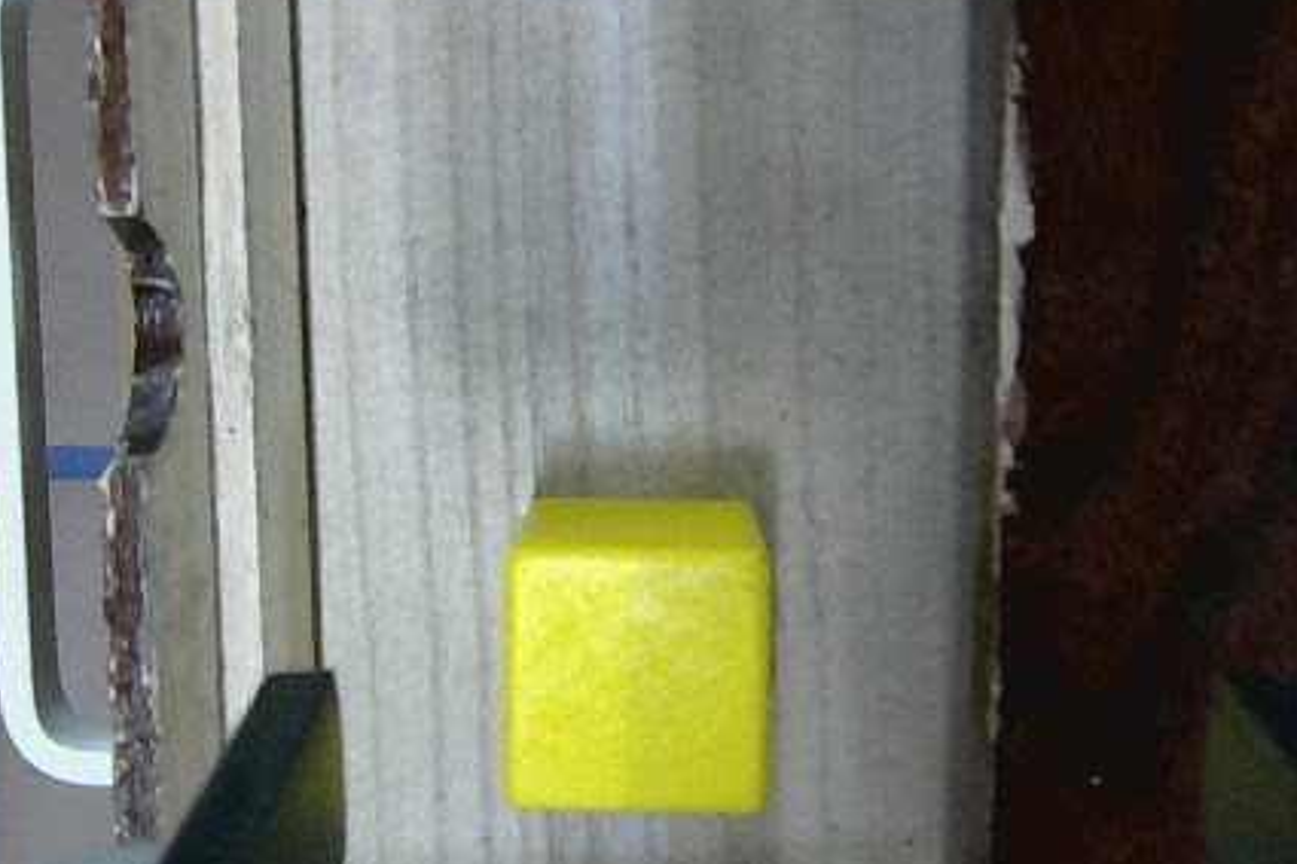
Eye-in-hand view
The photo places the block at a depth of 26.2 cm.
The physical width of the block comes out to 4.9 cm.
